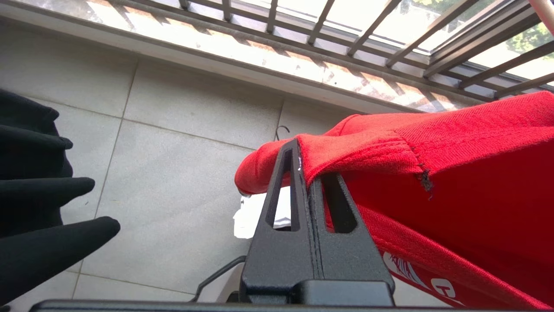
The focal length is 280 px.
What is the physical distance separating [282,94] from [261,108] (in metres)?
0.107

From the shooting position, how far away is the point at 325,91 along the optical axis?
3.270ft

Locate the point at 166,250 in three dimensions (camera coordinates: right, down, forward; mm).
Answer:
(-447, 361, 1126)

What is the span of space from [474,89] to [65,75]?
152.1 cm

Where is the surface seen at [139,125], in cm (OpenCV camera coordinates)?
(-56.2, -14.6, 114.0)

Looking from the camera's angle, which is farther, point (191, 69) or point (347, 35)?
point (191, 69)

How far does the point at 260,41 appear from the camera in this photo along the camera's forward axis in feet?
2.932

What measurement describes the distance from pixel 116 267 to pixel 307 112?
39.31 inches

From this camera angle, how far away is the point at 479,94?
3.073 feet

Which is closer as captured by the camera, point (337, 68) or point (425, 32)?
point (425, 32)

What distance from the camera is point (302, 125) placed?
1213 mm

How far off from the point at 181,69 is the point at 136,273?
0.842 meters

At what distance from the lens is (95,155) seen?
1120mm

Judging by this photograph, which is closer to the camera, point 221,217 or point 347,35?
point 347,35

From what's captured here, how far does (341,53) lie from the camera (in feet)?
2.898

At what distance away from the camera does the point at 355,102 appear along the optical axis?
1.030 m

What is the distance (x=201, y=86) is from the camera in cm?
116.9

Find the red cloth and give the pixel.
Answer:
(454, 173)
